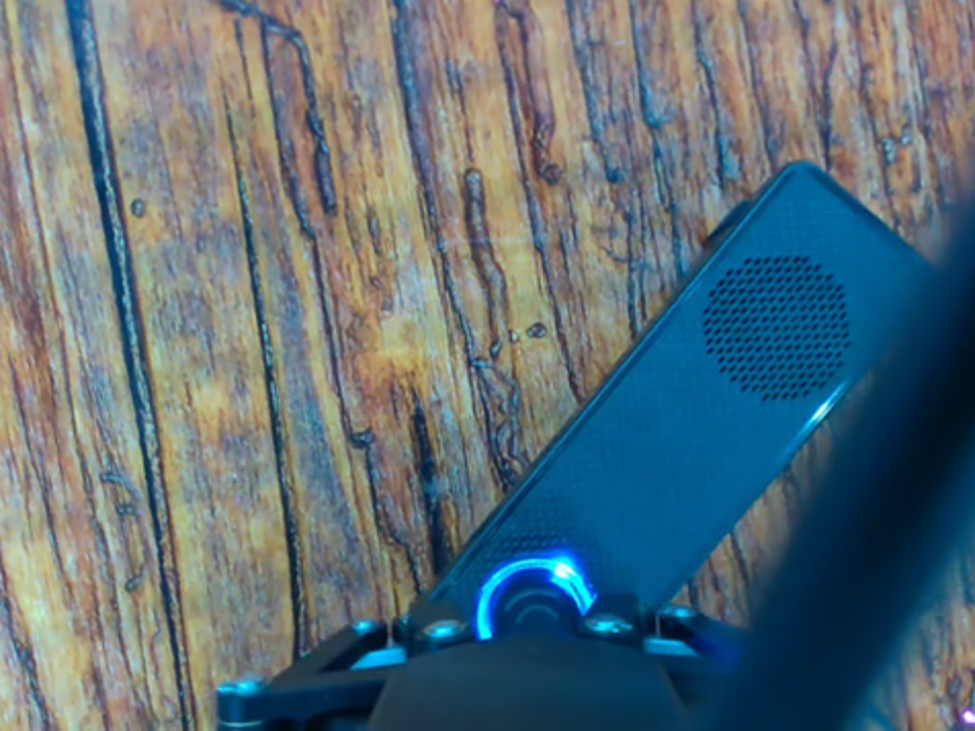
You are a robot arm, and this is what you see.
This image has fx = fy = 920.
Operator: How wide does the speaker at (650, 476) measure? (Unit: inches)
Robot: 2.3 inches
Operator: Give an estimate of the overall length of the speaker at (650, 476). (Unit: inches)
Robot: 5.6 inches
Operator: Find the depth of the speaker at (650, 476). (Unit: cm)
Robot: 28.3 centimeters
